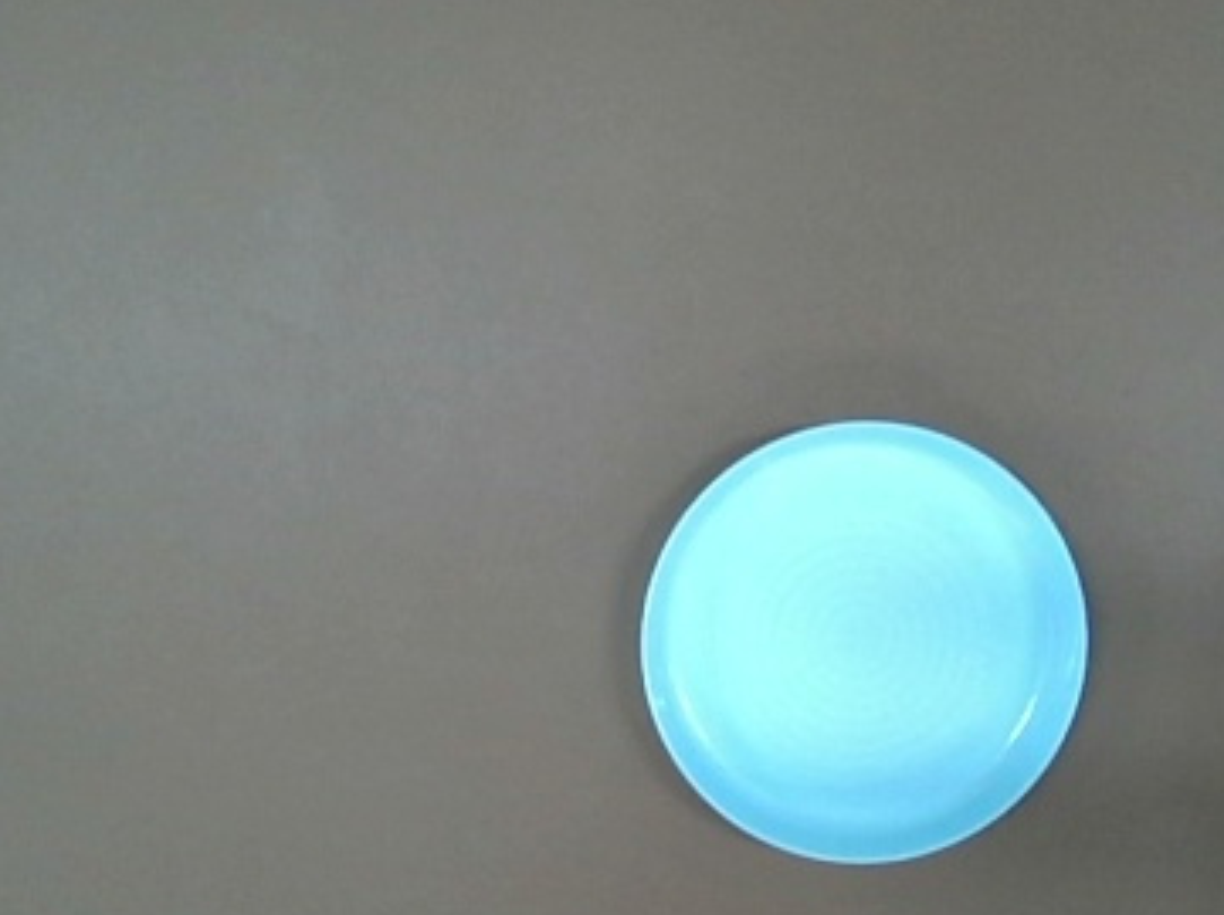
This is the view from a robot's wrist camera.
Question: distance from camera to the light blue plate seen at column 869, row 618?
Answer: Its depth is about 22.1 inches.

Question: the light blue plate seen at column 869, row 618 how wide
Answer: Close to 7.3 inches.

